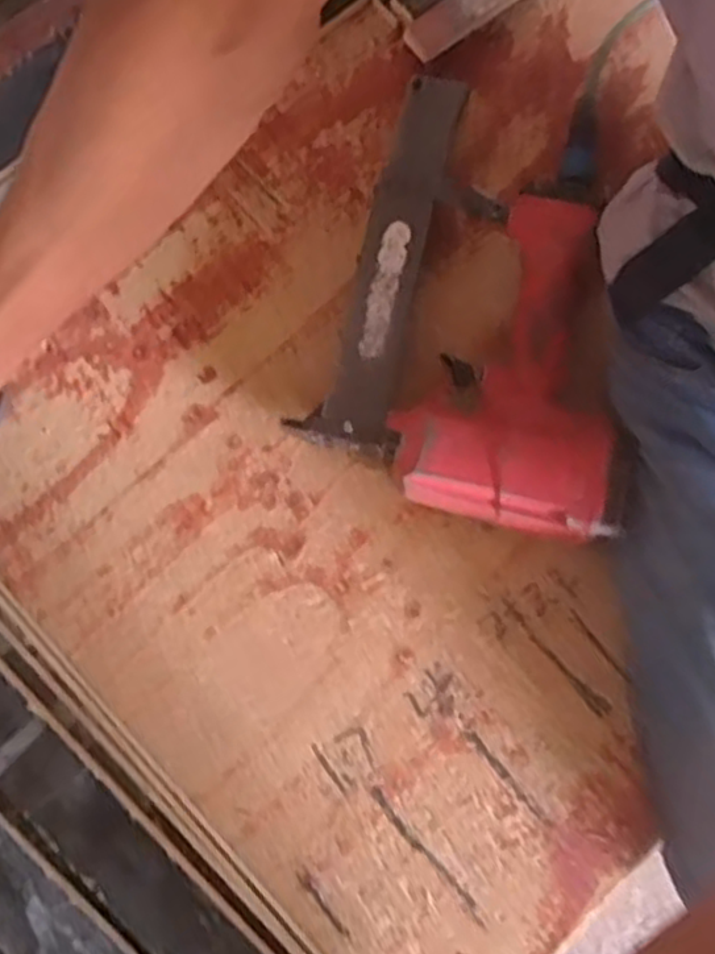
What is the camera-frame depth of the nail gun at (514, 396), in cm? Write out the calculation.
Edges: (464, 85), (327, 443)
True size across the view ≈ 27.9 cm
Size in pixels = sqrt((464 - 327)^2 + (443 - 85)^2) = 383 px
Focal length ≈ 850 px
Depth = focal length * true size / size in pixels = 850 * 27.9 / 383 = 61.9 cm
